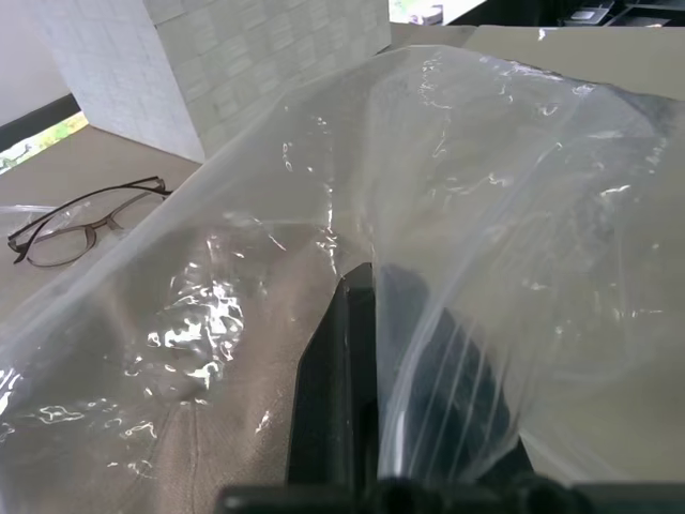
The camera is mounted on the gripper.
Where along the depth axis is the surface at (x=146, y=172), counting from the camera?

12.1 inches

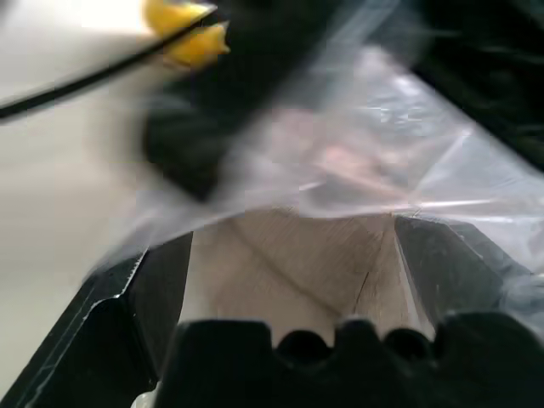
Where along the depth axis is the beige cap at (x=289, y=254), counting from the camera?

5.9 inches

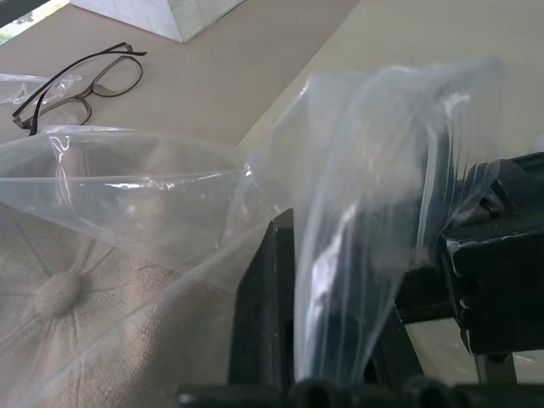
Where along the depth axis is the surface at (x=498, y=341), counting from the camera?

3.1 inches

